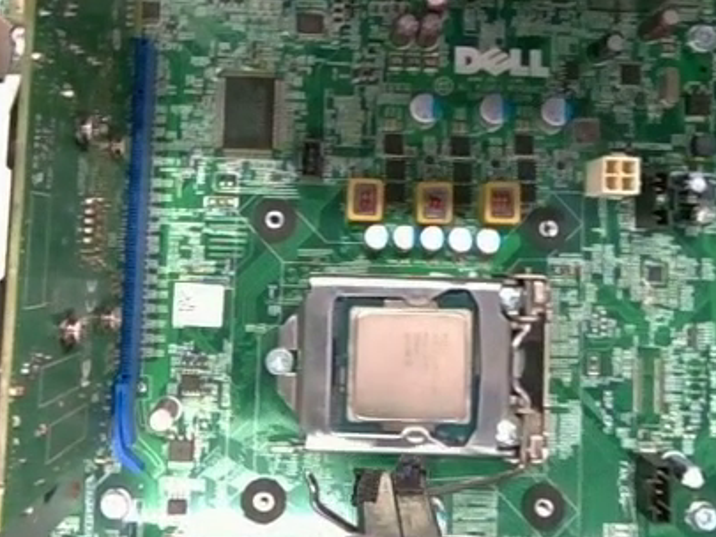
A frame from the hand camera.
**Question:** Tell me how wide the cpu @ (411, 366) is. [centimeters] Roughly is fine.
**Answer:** For the cpu @ (411, 366), the width is 3 cm.

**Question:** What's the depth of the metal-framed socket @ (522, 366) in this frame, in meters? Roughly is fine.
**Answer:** The metal-framed socket @ (522, 366) has a depth from the camera of 0.19 m.

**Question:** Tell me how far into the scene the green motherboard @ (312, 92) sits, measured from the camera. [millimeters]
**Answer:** From the viewpoint of this photo, the green motherboard @ (312, 92) is 194 mm away.

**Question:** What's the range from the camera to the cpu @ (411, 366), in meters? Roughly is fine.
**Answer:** From the viewpoint of this photo, the cpu @ (411, 366) is 0.18 m away.

